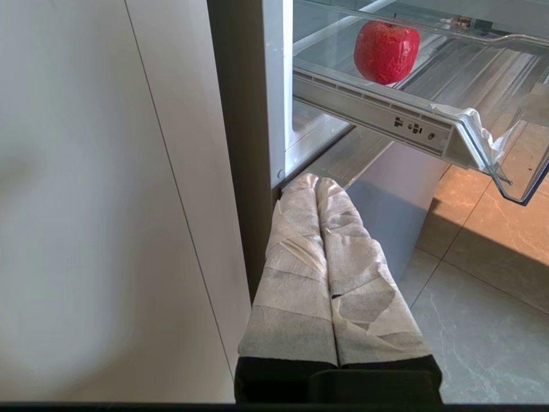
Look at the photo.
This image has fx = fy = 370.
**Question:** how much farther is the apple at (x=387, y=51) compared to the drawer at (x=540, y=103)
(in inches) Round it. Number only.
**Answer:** 6

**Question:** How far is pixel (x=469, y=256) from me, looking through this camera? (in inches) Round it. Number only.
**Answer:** 51

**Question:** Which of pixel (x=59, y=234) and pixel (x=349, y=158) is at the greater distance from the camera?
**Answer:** pixel (x=349, y=158)

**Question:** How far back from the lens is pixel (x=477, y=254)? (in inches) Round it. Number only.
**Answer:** 51

